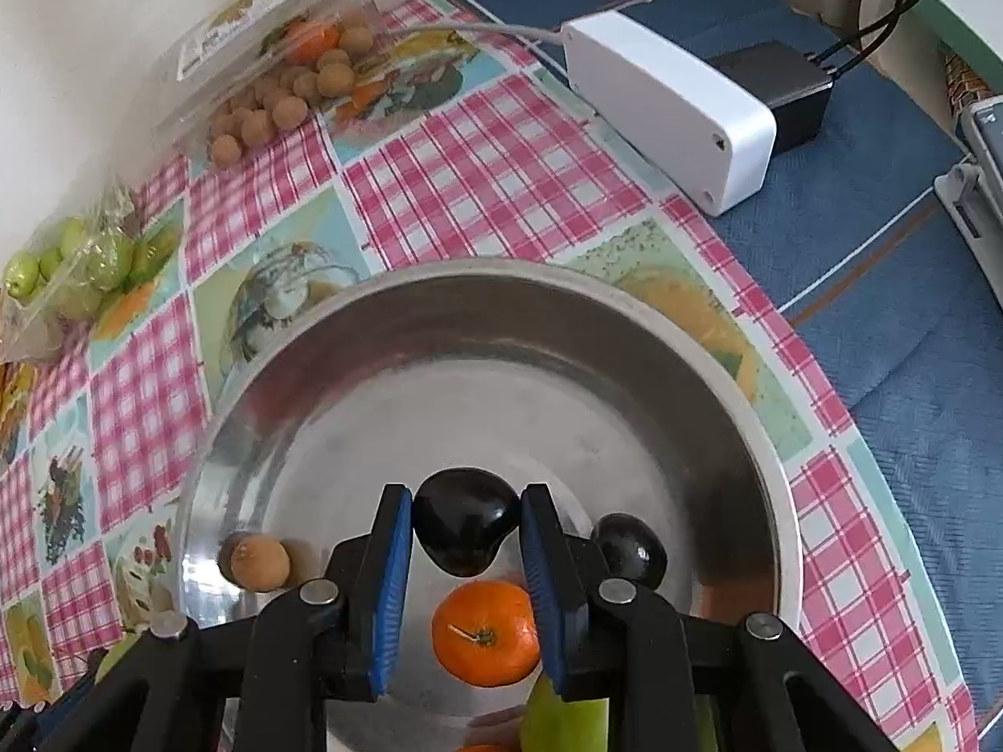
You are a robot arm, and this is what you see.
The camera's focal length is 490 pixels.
Operator: is the dark plum at (463, 520) thinner than 1cm across
Answer yes or no.
Robot: No
